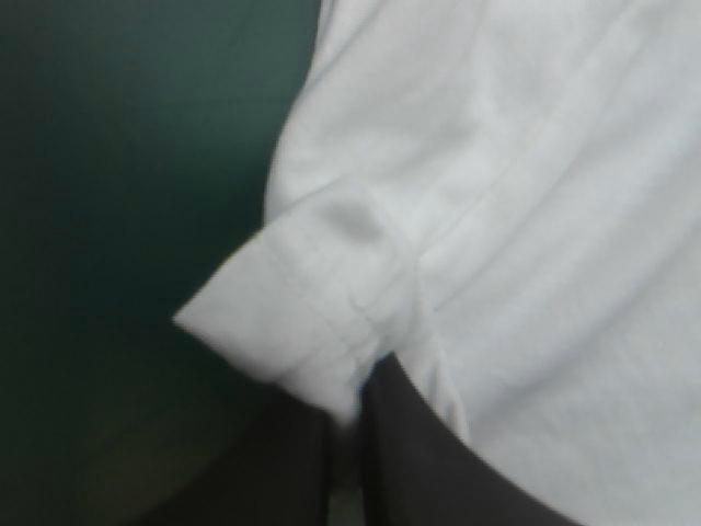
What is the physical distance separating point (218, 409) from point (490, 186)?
0.08 metres

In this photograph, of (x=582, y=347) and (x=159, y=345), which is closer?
(x=159, y=345)

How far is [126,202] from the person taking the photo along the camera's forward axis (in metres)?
0.11

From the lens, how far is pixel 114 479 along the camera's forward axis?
0.383 ft

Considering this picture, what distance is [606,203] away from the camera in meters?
0.14

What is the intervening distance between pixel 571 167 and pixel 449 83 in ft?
0.13

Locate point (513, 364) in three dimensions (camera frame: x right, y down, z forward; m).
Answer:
(0.040, 0.031, 0.132)

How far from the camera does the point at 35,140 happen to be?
108 mm

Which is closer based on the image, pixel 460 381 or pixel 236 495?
pixel 236 495

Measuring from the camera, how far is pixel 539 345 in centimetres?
13.4

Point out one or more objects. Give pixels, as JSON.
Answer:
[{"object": "turned-over hem", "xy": [297, 318]}]

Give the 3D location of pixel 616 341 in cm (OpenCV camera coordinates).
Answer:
(6.9, 2.7, 14.0)

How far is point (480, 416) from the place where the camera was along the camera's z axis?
131 millimetres

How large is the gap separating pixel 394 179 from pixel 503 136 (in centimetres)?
3.0

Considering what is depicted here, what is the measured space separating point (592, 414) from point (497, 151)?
7.2 centimetres

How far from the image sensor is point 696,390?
0.14 meters

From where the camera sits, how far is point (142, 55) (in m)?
0.11

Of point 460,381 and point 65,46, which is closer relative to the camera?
point 65,46
